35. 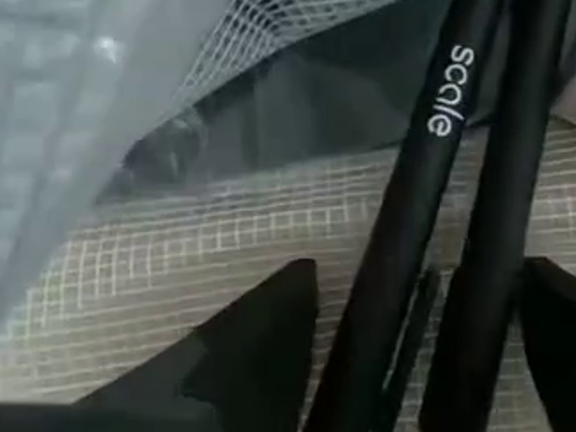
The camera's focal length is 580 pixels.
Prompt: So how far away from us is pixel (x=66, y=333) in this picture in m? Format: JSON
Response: {"answer_m": 0.118}

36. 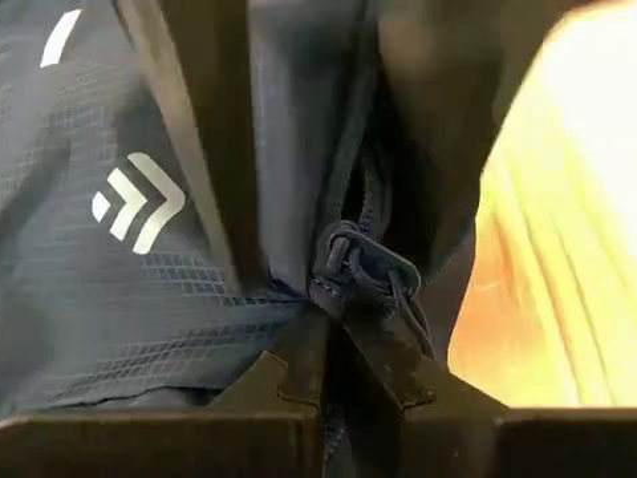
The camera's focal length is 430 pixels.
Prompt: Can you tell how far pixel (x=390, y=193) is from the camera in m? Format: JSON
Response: {"answer_m": 0.105}

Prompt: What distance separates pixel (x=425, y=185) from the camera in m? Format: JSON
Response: {"answer_m": 0.099}

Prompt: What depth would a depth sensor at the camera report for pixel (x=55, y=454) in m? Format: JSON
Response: {"answer_m": 0.033}

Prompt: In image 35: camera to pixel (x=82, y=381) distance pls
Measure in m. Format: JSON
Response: {"answer_m": 0.116}

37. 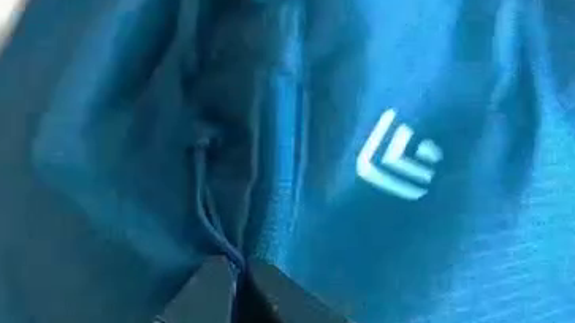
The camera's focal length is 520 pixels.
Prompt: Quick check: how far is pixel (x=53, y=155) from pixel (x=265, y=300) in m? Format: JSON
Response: {"answer_m": 0.095}

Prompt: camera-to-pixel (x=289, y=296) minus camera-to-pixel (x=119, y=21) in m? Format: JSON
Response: {"answer_m": -0.080}

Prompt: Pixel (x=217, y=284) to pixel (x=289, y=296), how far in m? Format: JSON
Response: {"answer_m": 0.013}

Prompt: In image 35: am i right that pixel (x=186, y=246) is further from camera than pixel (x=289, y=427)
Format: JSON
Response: {"answer": true}

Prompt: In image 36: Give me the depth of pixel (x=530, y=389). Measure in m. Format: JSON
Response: {"answer_m": 0.180}

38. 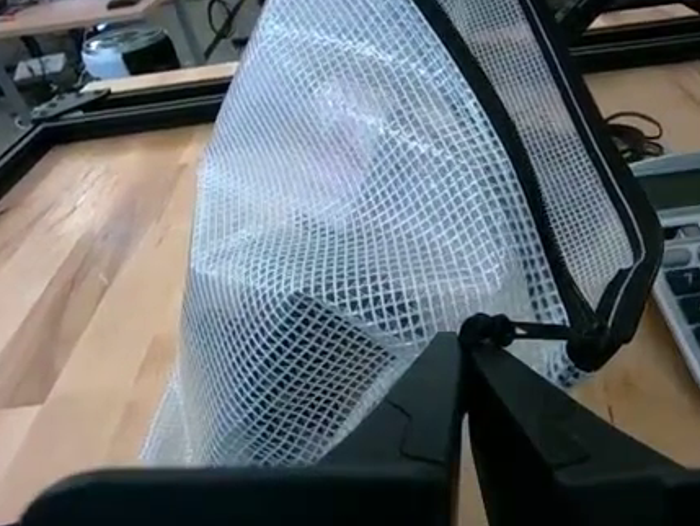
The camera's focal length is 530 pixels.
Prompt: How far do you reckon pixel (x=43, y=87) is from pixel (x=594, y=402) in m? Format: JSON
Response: {"answer_m": 4.402}

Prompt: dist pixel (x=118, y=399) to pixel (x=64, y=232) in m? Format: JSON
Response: {"answer_m": 0.198}

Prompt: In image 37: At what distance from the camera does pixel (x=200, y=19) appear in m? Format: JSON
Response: {"answer_m": 0.170}

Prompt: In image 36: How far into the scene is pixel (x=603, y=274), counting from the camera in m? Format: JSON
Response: {"answer_m": 0.193}

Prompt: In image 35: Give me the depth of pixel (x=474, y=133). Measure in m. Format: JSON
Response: {"answer_m": 0.107}

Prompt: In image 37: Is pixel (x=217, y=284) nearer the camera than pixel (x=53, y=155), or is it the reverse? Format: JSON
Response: {"answer": "pixel (x=217, y=284)"}

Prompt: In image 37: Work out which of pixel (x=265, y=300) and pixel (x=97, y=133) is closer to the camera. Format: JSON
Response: {"answer": "pixel (x=265, y=300)"}

